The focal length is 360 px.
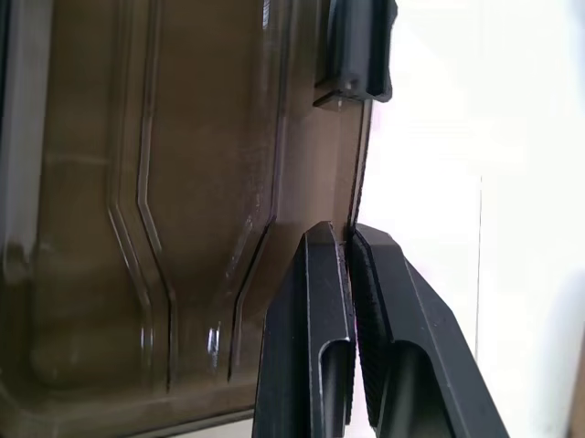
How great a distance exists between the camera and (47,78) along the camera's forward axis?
0.076 metres

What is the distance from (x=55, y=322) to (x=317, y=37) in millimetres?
102

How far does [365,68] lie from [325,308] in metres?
0.065

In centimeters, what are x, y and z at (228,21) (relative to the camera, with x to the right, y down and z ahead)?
(-1.6, -5.3, 9.6)

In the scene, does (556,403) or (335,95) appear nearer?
(335,95)

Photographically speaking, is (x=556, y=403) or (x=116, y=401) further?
(x=556, y=403)

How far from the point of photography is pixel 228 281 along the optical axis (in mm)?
96

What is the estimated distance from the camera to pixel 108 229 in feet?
0.271

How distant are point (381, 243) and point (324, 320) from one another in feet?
0.093

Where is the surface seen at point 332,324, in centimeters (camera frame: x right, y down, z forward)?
(0.7, 1.8, 6.1)

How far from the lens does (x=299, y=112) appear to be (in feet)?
0.348

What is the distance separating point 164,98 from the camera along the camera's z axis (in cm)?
8.7

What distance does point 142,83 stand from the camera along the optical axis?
3.35 inches

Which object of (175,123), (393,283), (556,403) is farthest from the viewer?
(556,403)

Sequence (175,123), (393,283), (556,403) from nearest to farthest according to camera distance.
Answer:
(393,283) < (175,123) < (556,403)

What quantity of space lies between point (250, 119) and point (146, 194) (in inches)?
1.39

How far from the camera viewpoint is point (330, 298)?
65 mm

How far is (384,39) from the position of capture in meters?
0.093

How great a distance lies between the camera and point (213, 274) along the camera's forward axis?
9.5 cm

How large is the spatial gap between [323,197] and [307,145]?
0.053ft

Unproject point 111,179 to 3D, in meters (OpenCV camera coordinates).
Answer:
(-0.040, -0.009, 0.082)

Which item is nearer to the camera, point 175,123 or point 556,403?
point 175,123

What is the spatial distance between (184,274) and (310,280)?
3.7 cm
